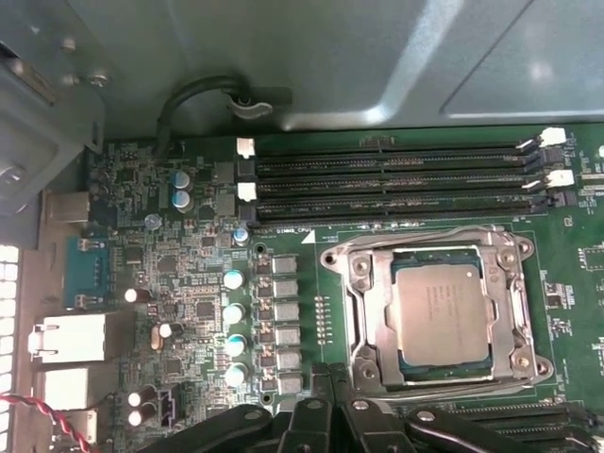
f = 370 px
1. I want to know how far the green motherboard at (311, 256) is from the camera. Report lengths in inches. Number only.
6.9
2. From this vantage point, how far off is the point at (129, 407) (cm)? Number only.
15.9
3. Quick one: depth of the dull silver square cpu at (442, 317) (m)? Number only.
0.164
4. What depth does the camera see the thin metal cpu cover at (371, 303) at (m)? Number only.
0.165
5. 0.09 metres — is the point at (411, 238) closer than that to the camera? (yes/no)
No.
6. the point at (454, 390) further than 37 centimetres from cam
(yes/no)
No.
